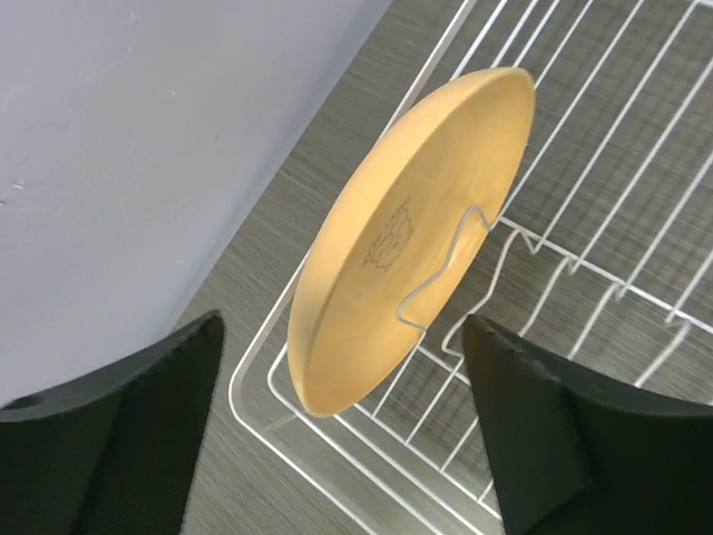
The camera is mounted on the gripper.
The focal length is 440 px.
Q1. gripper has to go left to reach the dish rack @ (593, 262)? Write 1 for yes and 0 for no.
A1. 0

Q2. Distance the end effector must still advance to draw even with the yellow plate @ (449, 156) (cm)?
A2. 9.9 centimetres

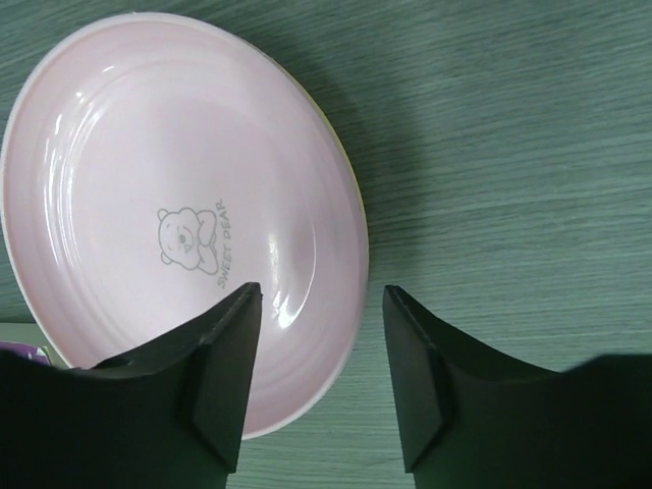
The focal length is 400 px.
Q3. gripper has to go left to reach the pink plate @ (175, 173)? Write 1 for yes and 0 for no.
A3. 1

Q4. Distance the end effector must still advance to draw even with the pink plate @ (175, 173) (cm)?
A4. 6.9 centimetres

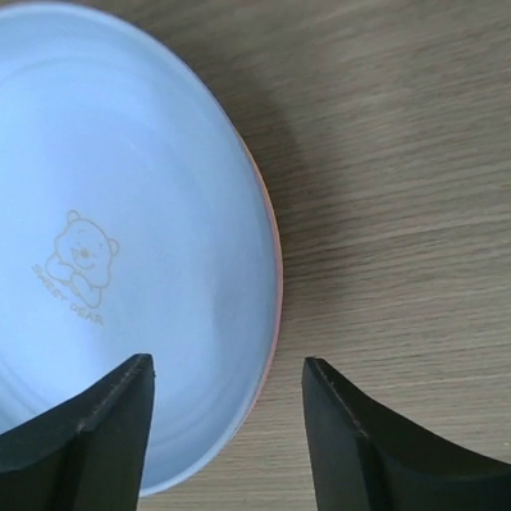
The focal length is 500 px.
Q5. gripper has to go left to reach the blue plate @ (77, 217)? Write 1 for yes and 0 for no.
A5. 1

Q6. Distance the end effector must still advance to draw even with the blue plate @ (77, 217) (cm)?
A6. 9.4 centimetres

